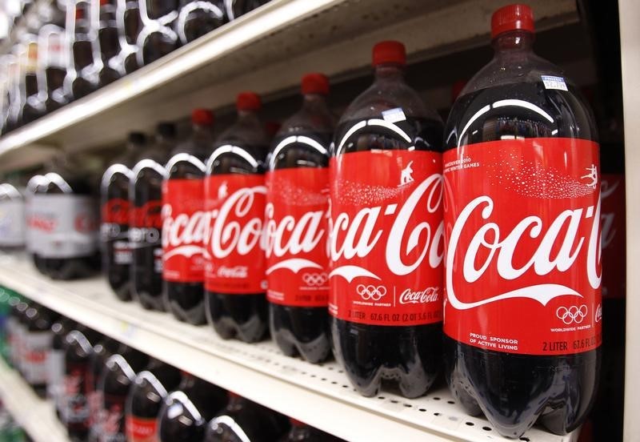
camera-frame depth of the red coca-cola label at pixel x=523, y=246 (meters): 0.367
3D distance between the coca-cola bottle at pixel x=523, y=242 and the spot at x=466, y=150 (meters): 0.077
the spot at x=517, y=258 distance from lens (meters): 0.369
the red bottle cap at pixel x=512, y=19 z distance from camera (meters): 0.402
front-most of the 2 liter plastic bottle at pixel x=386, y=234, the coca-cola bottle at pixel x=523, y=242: coca-cola bottle
